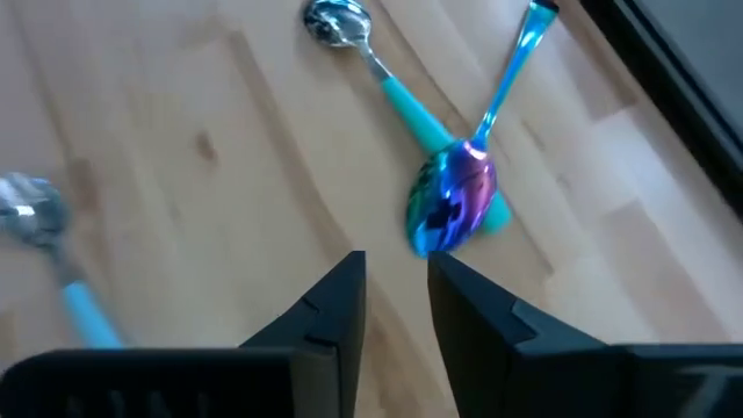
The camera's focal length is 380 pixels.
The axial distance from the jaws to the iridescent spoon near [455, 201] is 9.9 centimeters.
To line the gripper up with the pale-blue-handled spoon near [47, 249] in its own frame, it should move 17.9 centimeters left and 3.2 centimeters down.
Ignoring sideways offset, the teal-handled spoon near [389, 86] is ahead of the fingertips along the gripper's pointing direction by 14.8 centimeters.
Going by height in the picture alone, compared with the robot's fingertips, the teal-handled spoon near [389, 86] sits higher.
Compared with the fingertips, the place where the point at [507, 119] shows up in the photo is higher.
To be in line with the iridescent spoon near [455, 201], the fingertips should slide 3.6 centimeters right.
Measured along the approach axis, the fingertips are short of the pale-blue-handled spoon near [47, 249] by 7.9 centimeters.
